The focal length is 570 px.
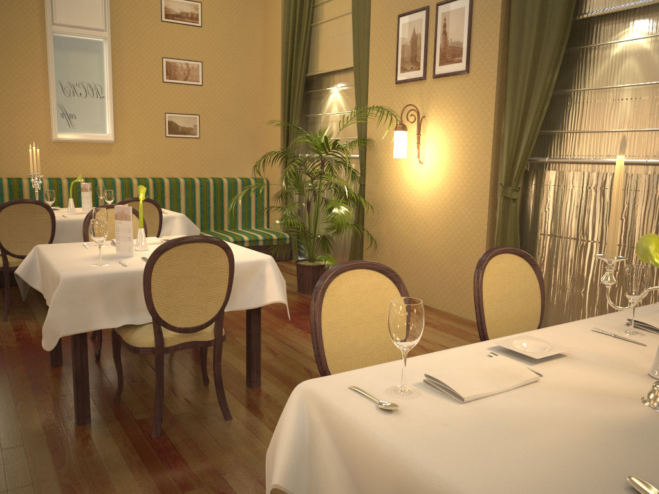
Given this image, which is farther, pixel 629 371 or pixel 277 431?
pixel 629 371

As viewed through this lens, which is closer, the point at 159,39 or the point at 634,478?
the point at 634,478

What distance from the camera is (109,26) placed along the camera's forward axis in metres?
6.43

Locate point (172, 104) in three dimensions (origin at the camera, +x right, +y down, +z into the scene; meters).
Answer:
(-1.93, -1.75, 7.02)

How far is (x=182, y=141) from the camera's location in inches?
281

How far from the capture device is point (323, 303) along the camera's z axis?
1.92 meters

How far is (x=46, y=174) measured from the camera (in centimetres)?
637

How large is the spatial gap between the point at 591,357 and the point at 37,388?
2889 millimetres

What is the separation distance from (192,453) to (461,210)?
306cm

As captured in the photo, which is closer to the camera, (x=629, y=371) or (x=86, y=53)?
(x=629, y=371)

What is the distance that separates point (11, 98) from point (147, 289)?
4.72m

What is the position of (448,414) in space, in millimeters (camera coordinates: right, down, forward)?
(264, 372, 1267)

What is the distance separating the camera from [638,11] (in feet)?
12.0

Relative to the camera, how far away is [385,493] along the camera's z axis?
3.69 ft

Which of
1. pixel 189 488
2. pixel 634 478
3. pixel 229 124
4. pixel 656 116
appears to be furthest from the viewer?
pixel 229 124

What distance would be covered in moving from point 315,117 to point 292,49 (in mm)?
855

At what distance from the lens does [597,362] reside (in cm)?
162

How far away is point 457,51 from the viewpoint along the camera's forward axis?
467 centimetres

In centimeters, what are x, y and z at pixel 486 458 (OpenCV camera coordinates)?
(30, 40, 108)

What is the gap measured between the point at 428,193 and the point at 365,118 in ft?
4.05

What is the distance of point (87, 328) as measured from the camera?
2.64m

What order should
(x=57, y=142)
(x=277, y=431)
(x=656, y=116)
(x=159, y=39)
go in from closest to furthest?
1. (x=277, y=431)
2. (x=656, y=116)
3. (x=57, y=142)
4. (x=159, y=39)

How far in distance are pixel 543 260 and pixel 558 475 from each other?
11.6 ft
